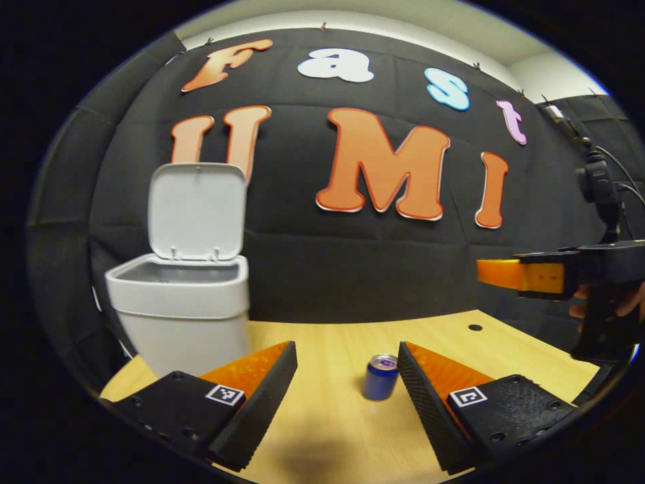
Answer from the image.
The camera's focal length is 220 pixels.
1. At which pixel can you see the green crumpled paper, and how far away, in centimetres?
No green crumpled paper visible.
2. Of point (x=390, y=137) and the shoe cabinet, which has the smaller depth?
Not visible.
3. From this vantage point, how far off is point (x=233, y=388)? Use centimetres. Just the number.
7.3
